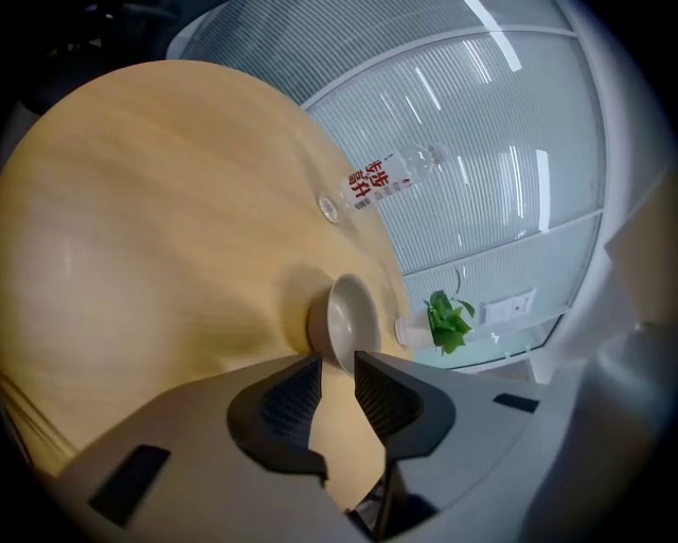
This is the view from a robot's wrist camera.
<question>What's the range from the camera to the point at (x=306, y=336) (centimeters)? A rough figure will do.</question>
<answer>~17 cm</answer>
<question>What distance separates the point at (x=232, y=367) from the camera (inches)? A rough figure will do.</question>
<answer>~4 in</answer>
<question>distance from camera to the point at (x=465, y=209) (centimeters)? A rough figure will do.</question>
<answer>~67 cm</answer>
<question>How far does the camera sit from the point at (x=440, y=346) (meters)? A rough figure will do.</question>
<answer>~0.34 m</answer>
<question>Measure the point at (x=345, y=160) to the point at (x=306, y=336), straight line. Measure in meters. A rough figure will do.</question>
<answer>~0.66 m</answer>
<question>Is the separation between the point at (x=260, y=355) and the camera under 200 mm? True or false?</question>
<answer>true</answer>
